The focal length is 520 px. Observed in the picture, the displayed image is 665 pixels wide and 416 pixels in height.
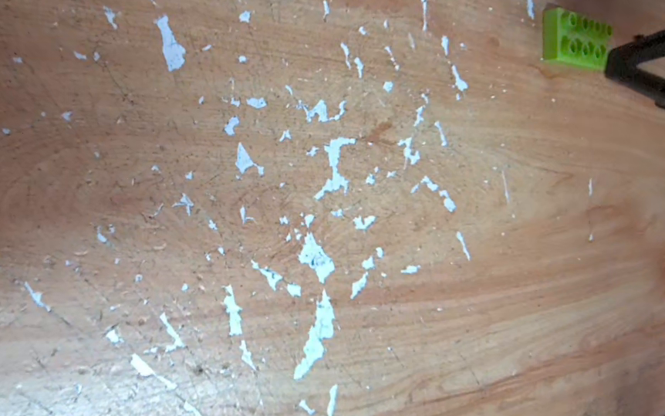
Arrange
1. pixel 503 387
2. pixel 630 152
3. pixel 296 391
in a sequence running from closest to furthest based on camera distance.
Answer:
pixel 296 391, pixel 503 387, pixel 630 152

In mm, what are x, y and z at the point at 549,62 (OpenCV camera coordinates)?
(137, -91, 372)

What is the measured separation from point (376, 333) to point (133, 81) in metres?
0.17

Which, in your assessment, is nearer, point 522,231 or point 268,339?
point 268,339

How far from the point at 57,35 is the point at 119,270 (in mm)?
82

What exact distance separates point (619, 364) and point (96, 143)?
43.0 centimetres

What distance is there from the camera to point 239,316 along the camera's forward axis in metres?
0.22

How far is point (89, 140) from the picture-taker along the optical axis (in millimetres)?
172

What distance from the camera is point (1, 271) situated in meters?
0.15

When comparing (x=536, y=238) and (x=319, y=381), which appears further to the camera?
(x=536, y=238)

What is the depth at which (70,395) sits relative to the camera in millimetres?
172

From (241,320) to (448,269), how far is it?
0.450 ft

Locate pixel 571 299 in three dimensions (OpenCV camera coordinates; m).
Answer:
(0.159, 0.058, 0.405)

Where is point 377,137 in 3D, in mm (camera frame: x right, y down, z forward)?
(20, -34, 270)

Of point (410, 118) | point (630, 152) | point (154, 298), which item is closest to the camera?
point (154, 298)

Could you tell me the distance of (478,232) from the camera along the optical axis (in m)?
0.33

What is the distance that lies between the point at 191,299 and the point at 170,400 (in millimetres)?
37

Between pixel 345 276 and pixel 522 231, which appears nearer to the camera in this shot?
pixel 345 276

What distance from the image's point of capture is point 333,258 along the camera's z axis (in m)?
0.25

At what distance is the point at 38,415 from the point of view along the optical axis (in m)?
0.17

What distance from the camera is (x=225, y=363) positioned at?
0.705 feet

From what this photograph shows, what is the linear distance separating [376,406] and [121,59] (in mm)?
200

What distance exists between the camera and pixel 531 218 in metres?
0.37
